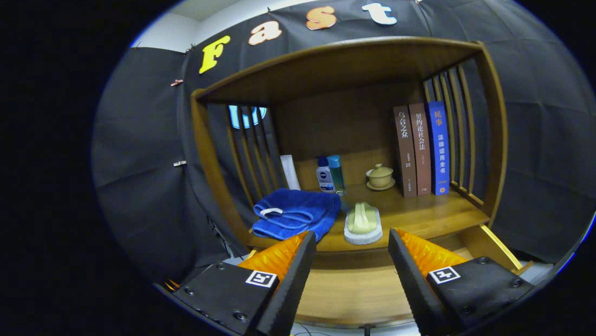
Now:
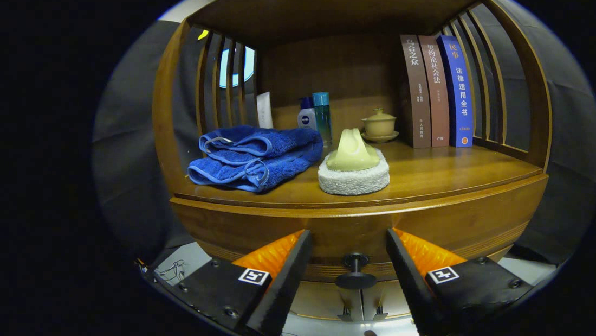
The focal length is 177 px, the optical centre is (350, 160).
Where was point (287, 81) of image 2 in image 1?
[302, 137]
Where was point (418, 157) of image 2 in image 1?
[408, 208]
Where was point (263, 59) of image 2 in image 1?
[276, 115]
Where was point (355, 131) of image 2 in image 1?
[363, 206]
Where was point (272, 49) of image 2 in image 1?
[283, 105]
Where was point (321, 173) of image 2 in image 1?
[345, 234]
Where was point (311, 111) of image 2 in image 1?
[327, 169]
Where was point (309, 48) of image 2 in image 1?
[316, 106]
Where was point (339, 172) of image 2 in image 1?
[355, 235]
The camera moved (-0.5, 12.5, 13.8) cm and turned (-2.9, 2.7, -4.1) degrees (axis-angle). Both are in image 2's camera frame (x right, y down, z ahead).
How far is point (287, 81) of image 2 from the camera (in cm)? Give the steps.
Same point in image 1: (302, 137)
Lens distortion: too large to triangulate
Estimated depth ≈ 42.8 cm
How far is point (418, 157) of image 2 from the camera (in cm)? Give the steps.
Same point in image 1: (408, 208)
Lens distortion: too large to triangulate
Estimated depth ≈ 25.6 cm
